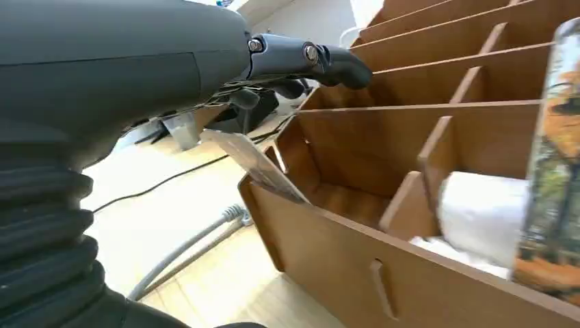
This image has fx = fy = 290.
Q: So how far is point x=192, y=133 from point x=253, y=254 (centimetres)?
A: around 58.9 centimetres
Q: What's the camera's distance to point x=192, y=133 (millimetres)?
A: around 746 millimetres
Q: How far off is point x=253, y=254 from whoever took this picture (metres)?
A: around 0.224 metres
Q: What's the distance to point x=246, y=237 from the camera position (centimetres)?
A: around 24.9 centimetres
